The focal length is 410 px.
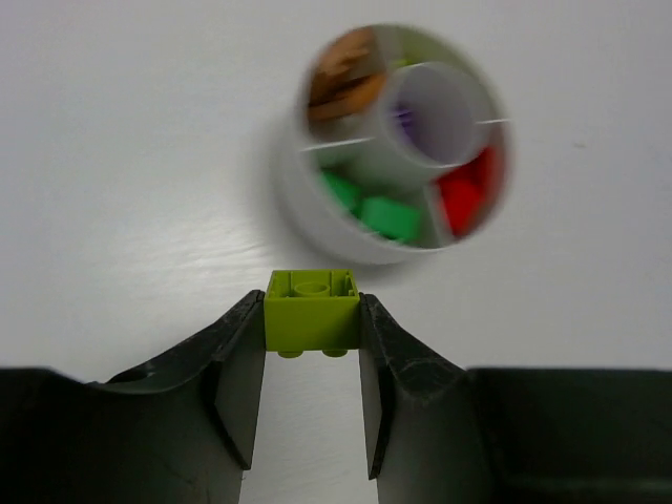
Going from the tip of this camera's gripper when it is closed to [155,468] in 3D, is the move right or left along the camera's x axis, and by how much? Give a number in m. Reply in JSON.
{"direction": "left", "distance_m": 0.020}

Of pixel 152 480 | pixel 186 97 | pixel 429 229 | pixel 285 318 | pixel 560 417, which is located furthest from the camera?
pixel 186 97

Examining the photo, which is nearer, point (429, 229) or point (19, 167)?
point (429, 229)

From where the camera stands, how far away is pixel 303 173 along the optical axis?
0.230 m

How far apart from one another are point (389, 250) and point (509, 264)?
0.630ft

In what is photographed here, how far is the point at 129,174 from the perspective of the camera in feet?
0.956

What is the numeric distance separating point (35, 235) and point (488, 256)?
355 mm

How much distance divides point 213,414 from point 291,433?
239 millimetres

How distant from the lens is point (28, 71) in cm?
28.2

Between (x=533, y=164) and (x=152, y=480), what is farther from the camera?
(x=533, y=164)

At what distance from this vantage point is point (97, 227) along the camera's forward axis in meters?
0.280

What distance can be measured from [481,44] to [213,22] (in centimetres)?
26.1

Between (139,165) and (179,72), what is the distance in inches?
3.17

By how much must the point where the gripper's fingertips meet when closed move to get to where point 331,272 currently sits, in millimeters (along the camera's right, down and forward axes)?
(7, -10, 16)

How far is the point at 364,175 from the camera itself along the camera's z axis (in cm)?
25.3

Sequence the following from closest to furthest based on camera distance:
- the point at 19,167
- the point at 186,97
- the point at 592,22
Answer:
the point at 19,167
the point at 186,97
the point at 592,22

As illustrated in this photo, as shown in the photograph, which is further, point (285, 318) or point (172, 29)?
point (172, 29)

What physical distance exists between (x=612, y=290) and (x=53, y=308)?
490 mm

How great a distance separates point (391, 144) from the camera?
22.0 centimetres

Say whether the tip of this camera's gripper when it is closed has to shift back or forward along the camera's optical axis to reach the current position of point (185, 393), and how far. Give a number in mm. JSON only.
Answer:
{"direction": "back", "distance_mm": 85}

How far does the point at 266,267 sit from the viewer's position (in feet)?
1.019

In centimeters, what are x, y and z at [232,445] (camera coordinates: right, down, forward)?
(-2.2, 4.3, 9.3)

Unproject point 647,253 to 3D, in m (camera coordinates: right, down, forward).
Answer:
(0.342, -0.003, 0.437)

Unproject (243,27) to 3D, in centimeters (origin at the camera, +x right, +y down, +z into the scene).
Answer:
(-7.0, -18.7, 33.6)

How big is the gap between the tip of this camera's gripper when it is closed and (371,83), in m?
0.157

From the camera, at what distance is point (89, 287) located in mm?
273

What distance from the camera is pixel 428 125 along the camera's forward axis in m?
0.263
